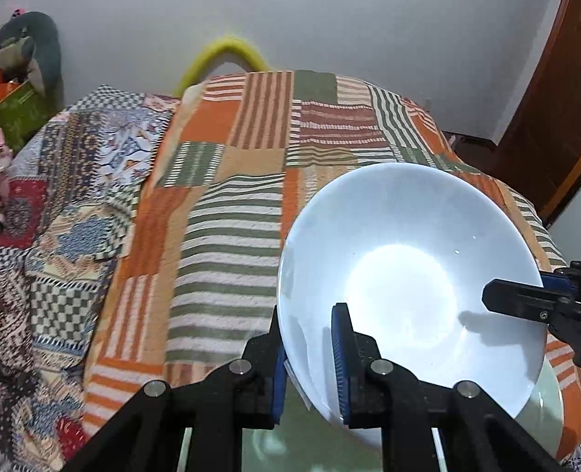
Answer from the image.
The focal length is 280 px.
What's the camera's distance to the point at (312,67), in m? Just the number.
1.318
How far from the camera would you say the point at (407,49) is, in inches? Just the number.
50.3
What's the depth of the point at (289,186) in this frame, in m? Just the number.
0.387
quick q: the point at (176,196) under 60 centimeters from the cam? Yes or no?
yes
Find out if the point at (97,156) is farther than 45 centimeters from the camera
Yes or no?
yes
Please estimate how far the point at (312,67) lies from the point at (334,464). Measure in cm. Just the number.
157.9
